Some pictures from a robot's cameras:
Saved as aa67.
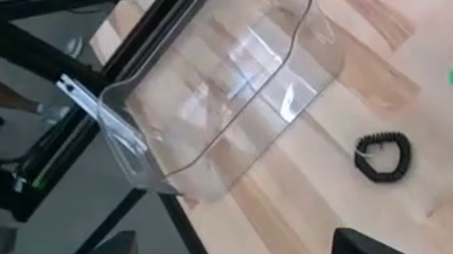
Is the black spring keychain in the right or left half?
right
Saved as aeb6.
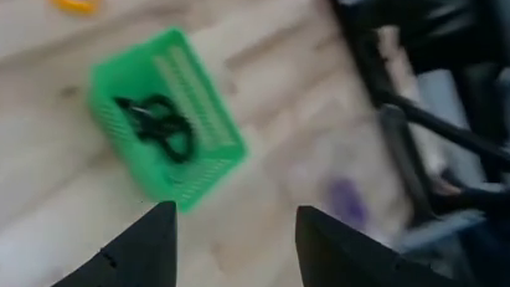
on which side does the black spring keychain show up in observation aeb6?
left
